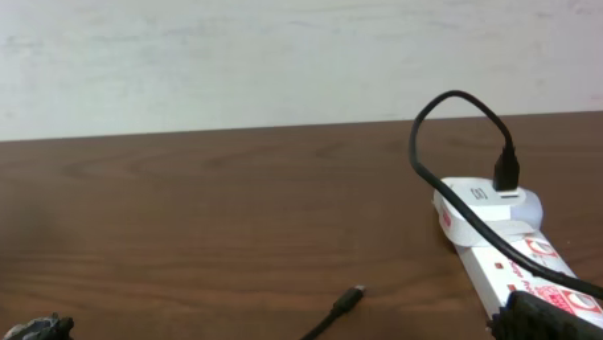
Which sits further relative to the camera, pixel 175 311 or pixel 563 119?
pixel 563 119

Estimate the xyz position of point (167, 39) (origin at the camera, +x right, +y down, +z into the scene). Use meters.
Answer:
(-0.178, -0.173, 0.561)

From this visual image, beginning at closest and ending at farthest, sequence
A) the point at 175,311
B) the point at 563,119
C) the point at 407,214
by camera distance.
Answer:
the point at 175,311, the point at 407,214, the point at 563,119

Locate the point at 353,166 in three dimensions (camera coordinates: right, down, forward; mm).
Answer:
(59, -4, 501)

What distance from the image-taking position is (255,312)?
12.34 inches

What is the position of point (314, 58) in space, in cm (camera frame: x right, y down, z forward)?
(1.6, -14.6, 57.4)

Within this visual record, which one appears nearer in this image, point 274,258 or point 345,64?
point 274,258

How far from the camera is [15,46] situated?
566mm

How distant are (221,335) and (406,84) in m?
0.424

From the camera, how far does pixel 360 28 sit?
1.827 feet

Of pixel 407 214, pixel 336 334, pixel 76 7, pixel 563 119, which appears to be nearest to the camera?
pixel 336 334

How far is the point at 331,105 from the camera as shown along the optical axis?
60.5 centimetres

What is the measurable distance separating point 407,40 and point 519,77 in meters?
0.158

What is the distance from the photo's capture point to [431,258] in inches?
14.13

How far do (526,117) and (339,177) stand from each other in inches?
11.71

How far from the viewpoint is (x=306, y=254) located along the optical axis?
14.54 inches

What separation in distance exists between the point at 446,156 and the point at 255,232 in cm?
24.8

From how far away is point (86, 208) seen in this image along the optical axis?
1.473ft

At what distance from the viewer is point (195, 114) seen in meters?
0.611

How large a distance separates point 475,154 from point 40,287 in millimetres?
470

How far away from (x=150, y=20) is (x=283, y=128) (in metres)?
0.225

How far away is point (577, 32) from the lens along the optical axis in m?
0.561

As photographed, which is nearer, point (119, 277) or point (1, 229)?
point (119, 277)
